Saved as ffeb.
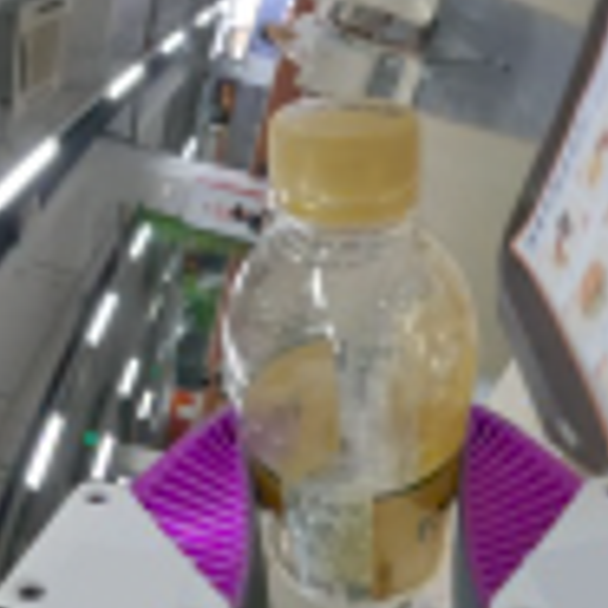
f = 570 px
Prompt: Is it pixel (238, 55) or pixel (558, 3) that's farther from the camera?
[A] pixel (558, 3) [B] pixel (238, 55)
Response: [B] pixel (238, 55)

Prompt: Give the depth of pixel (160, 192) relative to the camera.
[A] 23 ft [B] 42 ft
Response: [A] 23 ft

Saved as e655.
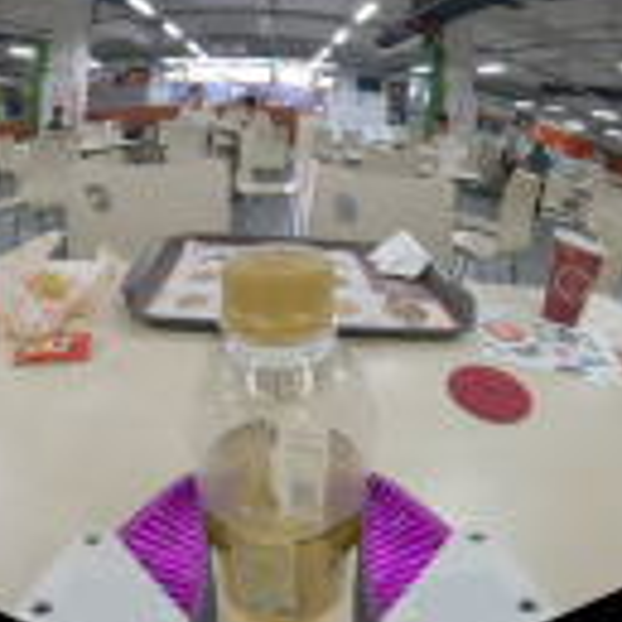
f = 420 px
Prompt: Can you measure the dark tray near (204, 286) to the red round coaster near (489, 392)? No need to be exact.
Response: 1 ft

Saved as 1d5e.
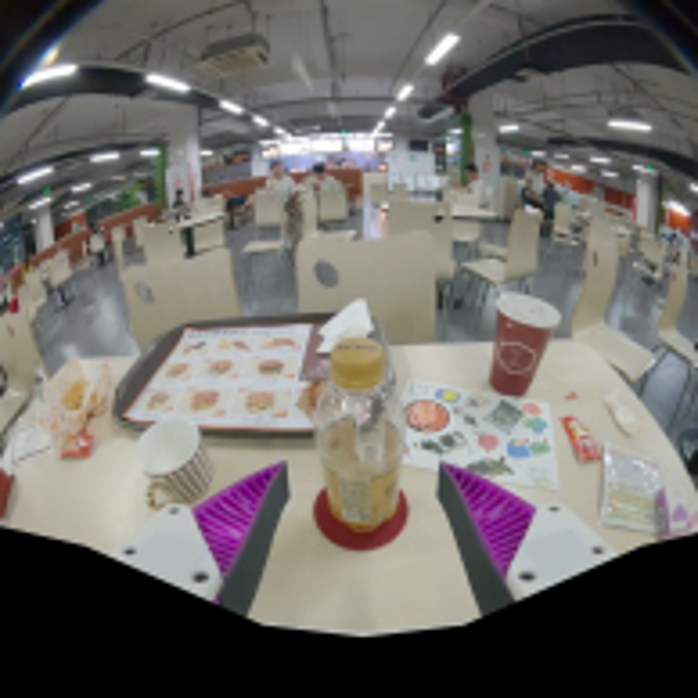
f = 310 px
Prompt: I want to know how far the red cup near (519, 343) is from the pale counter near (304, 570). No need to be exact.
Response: 1 ft

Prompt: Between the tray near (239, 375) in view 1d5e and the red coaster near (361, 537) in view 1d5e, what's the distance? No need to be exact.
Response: 1 ft

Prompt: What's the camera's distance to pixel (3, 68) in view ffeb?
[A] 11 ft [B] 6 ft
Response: [A] 11 ft

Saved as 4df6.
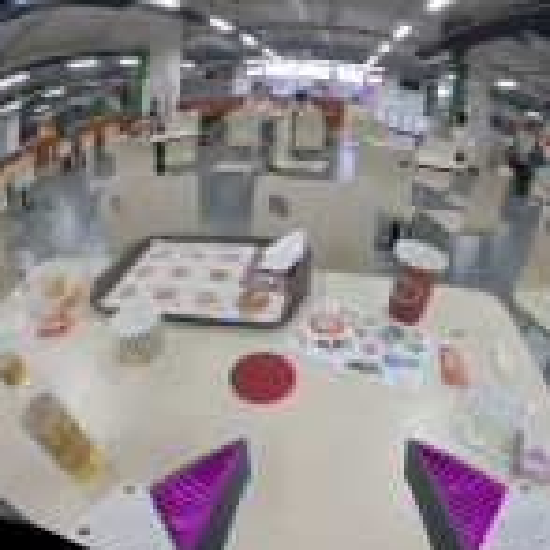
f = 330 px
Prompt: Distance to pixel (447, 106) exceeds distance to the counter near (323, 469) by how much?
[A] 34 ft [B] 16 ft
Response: [B] 16 ft

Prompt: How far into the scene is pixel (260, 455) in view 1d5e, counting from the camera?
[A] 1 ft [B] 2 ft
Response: [A] 1 ft

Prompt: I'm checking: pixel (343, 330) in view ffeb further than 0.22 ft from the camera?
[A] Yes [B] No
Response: [A] Yes

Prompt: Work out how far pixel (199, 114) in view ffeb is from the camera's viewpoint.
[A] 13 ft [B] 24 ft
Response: [B] 24 ft

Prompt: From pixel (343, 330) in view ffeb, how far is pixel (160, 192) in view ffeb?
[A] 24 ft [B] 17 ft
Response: [A] 24 ft

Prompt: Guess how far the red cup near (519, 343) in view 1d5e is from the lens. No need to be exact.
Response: 1 ft

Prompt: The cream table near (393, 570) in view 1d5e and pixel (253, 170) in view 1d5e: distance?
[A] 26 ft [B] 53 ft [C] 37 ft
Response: [A] 26 ft

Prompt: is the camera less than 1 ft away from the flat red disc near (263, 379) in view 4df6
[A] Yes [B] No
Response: [B] No

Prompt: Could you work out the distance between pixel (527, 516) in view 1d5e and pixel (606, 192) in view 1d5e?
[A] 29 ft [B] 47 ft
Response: [A] 29 ft

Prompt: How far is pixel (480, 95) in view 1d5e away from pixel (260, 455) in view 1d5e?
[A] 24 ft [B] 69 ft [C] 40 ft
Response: [A] 24 ft

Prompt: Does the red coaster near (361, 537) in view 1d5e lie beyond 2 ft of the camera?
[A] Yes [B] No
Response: [B] No

